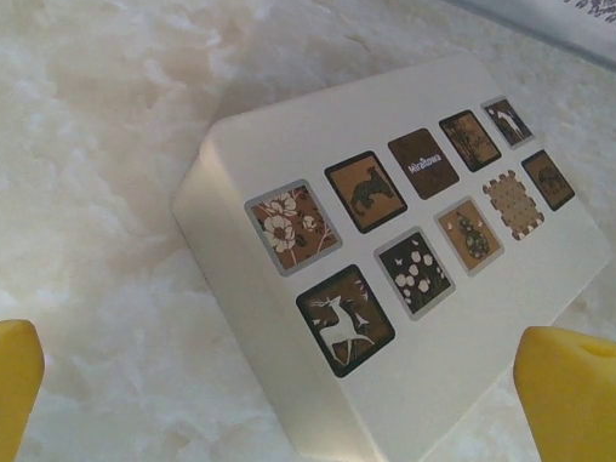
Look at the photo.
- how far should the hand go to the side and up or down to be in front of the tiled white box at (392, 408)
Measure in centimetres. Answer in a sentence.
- Slide 5.0 centimetres to the right and 11.0 centimetres down.
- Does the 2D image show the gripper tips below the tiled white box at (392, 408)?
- No.
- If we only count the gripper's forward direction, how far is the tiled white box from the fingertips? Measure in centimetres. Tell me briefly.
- Around 7.2 centimetres to go.
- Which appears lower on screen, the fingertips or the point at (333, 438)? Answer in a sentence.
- In the frame, the point at (333, 438) appears lower than the fingertips.
